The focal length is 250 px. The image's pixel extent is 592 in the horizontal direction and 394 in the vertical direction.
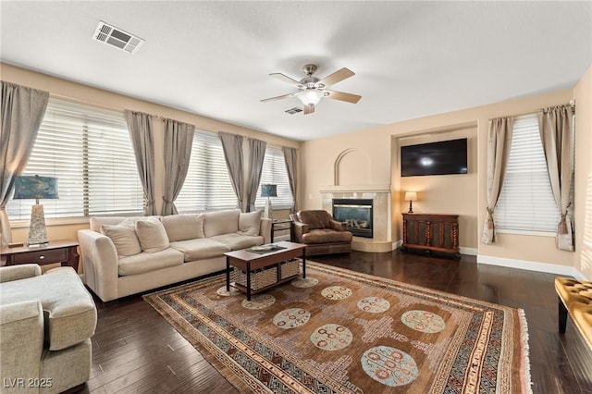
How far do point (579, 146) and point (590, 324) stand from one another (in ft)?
10.5

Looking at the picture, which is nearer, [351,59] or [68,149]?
[351,59]

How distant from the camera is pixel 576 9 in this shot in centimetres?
205

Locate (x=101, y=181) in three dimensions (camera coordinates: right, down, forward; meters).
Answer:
(-2.91, -0.23, 3.66)

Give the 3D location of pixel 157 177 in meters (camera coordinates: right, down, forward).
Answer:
(-2.39, -0.34, 4.24)

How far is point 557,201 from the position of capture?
3.77 meters

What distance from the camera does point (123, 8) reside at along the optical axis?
2.05m

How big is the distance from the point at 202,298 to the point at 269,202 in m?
3.39

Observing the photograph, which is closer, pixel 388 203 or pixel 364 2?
pixel 364 2

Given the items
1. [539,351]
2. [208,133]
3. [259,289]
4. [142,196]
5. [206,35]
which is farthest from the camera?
[208,133]

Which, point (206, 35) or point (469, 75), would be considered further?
point (469, 75)

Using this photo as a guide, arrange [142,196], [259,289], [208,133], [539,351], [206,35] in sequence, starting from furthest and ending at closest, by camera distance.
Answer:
1. [208,133]
2. [142,196]
3. [259,289]
4. [206,35]
5. [539,351]

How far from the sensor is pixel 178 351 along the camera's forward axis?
76.9 inches

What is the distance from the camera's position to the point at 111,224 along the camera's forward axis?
133 inches

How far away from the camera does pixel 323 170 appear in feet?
22.3

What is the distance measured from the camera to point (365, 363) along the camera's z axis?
1801 mm

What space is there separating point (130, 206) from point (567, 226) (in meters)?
6.75

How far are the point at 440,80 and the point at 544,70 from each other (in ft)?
3.87

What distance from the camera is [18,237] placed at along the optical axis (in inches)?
118

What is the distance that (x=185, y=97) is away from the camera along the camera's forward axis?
155 inches

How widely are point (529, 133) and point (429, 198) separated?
198 centimetres

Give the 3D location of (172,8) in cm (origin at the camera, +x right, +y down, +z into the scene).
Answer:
(-103, -157, 205)

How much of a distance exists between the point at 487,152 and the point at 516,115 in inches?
27.1
